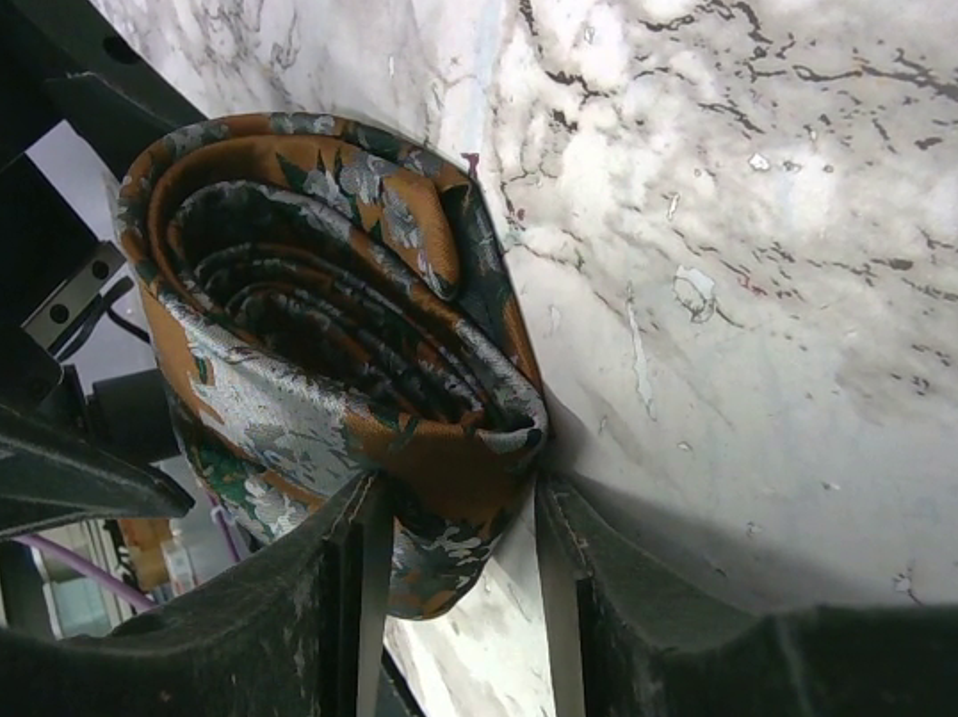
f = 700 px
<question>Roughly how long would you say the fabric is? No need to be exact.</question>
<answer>5 inches</answer>
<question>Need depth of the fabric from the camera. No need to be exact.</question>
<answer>6 inches</answer>
